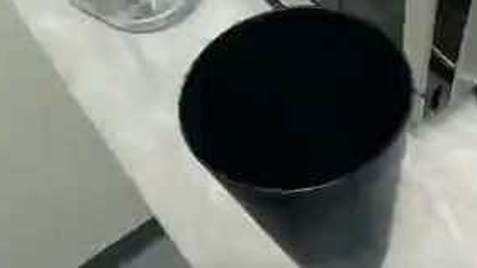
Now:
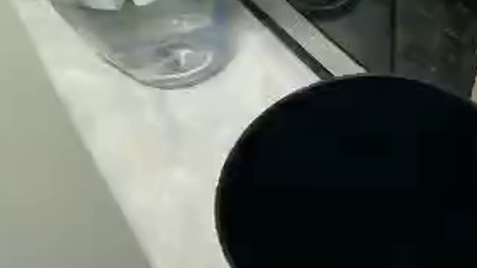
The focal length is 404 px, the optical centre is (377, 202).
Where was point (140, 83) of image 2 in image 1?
[114, 29]
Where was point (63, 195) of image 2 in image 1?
[52, 148]
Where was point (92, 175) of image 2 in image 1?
[78, 127]
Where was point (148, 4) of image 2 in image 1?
out of view
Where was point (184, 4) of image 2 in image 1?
out of view
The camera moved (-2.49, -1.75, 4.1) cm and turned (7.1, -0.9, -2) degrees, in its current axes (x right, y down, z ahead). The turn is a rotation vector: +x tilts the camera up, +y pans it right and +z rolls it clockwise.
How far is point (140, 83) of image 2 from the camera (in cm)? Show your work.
Same point in image 1: (114, 29)
Lens distortion: small
With the camera's turn undone = (114, 29) rotated by (-7.1, 0.9, 2) degrees = (139, 79)
Parallax in y = 79 − 83 = -4 px, too small to triangulate
Estimated depth ≈ 37.0 cm
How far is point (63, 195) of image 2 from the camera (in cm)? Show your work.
Same point in image 1: (52, 148)
Lens distortion: small
With the camera's turn undone = (52, 148) rotated by (-7.1, 0.9, 2) degrees = (67, 188)
Parallax in y = 188 − 195 = -7 px, too small to triangulate
Estimated depth ≈ 81.6 cm
